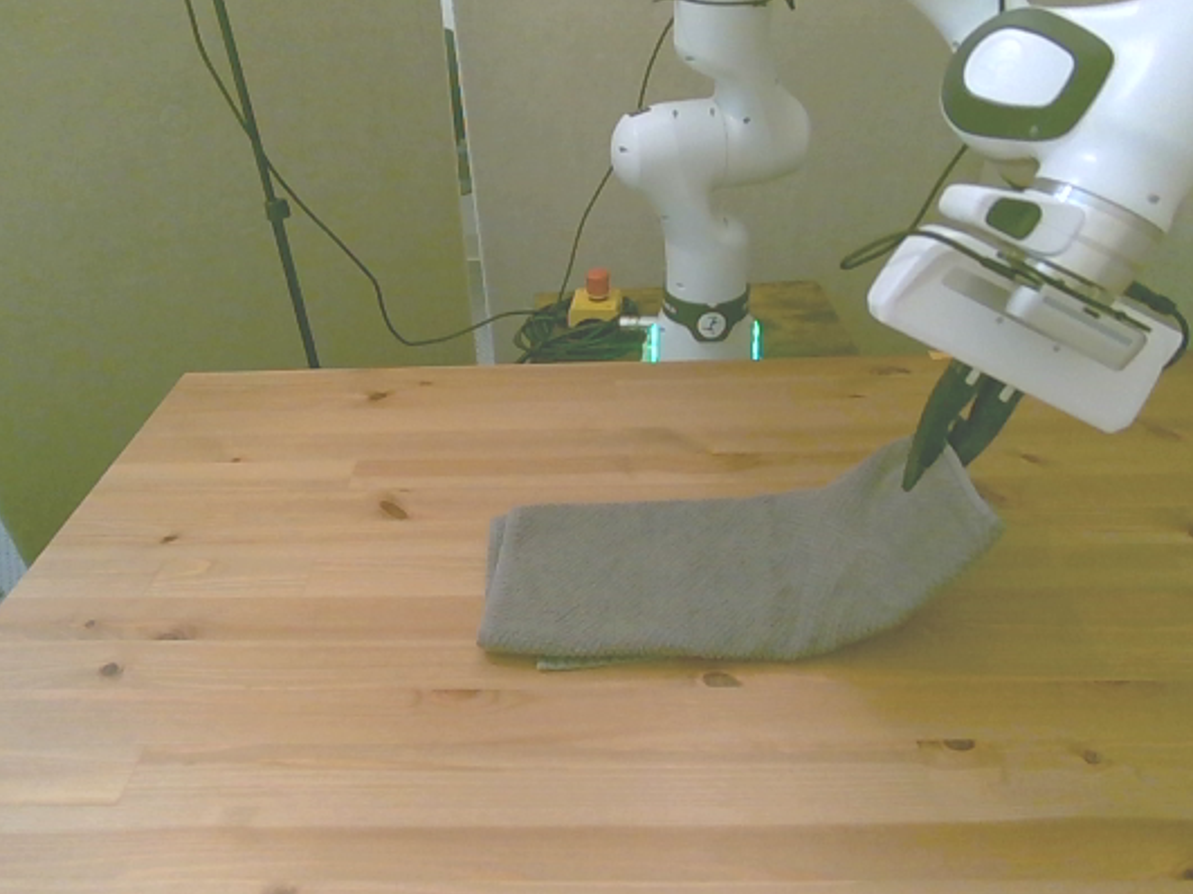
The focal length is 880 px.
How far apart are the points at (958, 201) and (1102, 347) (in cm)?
14.3
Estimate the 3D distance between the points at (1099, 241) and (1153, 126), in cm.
6.9
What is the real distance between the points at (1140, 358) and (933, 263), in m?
0.154
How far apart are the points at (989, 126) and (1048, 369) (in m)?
0.165
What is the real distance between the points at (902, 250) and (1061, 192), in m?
0.097
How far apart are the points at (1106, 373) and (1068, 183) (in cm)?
13.3
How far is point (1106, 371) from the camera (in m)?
0.589
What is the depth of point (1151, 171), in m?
0.528
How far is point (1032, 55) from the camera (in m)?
0.554
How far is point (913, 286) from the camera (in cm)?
57.9
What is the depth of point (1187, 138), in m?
0.517
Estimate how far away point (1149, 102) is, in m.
0.519
